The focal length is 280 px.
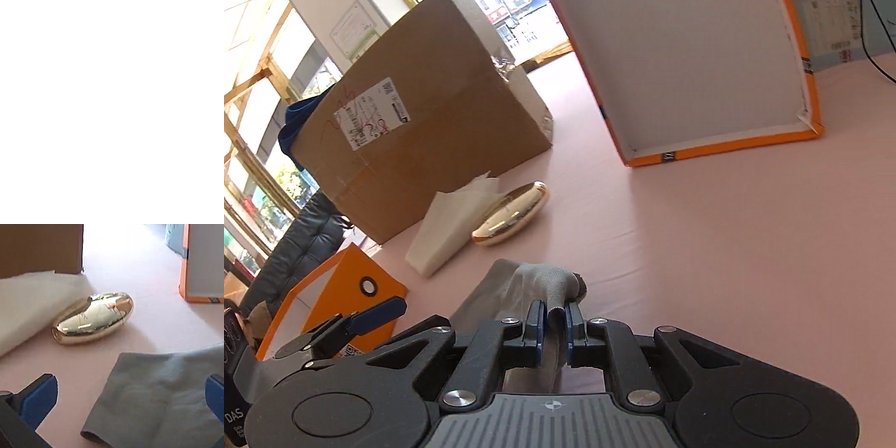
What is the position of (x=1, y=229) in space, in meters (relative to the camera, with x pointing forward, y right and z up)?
(0.343, -0.151, 0.139)

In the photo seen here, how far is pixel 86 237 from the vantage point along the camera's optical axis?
603mm

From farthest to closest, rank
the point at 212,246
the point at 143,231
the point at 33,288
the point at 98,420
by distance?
the point at 143,231 > the point at 212,246 > the point at 33,288 > the point at 98,420

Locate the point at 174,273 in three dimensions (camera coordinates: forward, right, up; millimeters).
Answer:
(469, 105, 105)

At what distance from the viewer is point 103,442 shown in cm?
20.8

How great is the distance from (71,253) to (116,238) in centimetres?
22.1

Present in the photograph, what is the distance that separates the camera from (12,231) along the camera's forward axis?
1.157ft

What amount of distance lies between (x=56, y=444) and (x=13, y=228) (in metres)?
0.284

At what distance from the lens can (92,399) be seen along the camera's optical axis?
0.797 ft

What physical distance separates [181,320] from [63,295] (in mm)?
150

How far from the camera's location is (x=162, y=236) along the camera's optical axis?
645 millimetres

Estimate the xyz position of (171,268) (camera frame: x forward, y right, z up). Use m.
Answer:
(0.485, 0.104, 0.118)

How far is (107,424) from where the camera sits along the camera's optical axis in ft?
0.684

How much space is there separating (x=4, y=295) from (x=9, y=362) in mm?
81

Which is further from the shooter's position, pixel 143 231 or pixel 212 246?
pixel 143 231

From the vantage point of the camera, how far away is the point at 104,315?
306mm

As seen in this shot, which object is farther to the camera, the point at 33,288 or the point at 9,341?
the point at 33,288

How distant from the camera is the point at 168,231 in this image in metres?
0.570

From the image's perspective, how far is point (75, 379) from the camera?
262 mm

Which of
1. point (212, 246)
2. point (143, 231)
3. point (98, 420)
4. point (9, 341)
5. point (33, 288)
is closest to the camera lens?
point (98, 420)

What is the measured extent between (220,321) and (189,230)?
0.128 m
